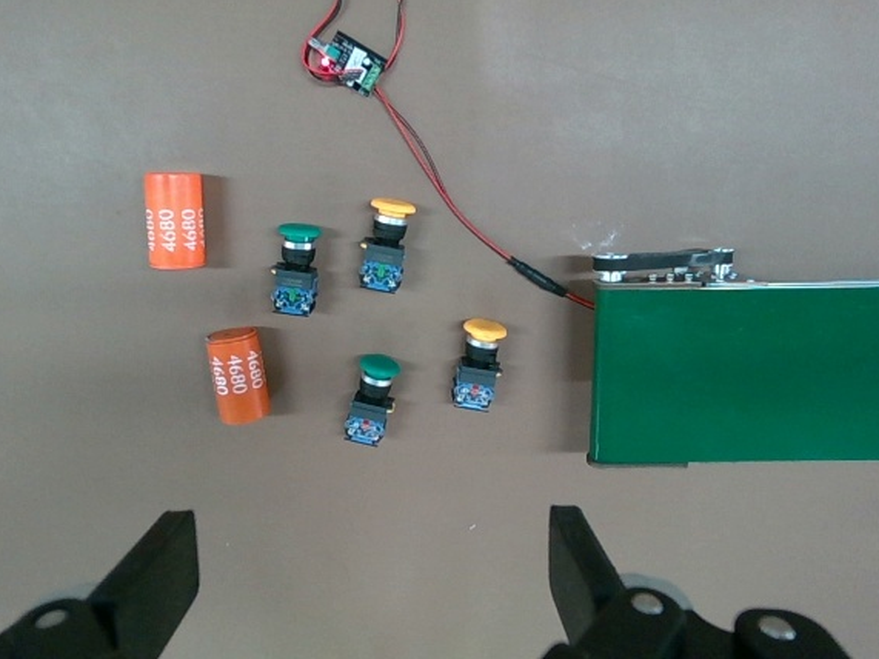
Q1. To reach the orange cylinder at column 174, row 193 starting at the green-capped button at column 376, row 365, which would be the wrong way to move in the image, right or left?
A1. right

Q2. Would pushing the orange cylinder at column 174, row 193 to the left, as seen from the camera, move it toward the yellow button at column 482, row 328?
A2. no

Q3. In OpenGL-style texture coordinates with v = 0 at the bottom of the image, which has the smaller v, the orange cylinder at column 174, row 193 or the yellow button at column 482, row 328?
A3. the yellow button

